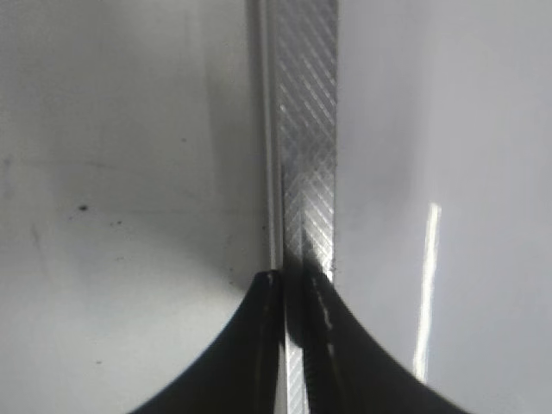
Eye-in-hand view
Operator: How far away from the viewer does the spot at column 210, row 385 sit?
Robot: Depth: 6.9 cm.
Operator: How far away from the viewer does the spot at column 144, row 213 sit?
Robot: Depth: 12.7 cm.
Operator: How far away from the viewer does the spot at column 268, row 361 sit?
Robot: Depth: 7.6 cm.
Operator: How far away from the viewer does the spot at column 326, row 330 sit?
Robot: Depth: 8.6 cm.
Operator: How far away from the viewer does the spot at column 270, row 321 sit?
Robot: Depth: 9.1 cm.
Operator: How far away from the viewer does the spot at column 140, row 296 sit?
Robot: Depth: 13.4 cm.
